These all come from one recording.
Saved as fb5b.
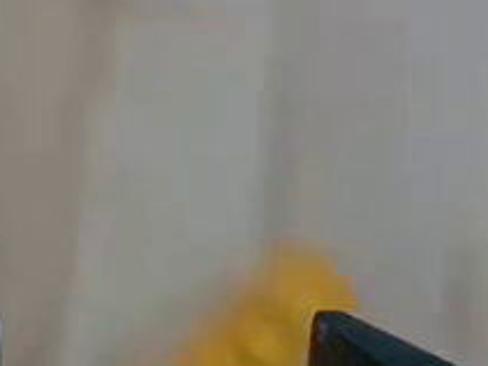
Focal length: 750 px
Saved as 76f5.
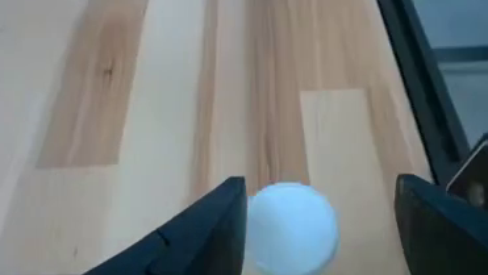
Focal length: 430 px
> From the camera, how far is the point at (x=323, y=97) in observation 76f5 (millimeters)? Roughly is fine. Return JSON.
{"value_mm": 216}
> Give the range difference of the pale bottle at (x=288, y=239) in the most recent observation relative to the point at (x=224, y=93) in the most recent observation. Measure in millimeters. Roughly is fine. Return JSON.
{"value_mm": -114}
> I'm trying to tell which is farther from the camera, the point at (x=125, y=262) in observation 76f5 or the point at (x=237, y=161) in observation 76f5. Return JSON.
{"value": "point at (x=237, y=161) in observation 76f5"}
